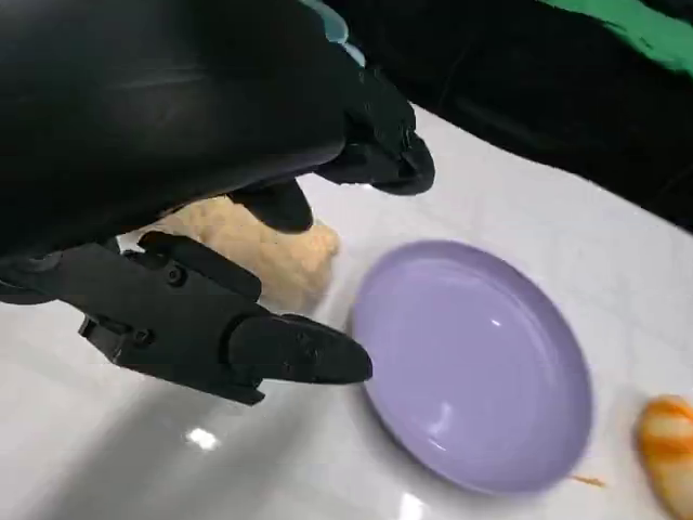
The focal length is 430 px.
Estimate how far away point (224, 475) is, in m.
0.239
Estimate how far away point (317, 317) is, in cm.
31.9
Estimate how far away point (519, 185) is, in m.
0.506
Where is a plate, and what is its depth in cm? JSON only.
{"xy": [478, 368], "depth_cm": 33.2}
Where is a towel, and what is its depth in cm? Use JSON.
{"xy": [277, 260], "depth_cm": 29.8}
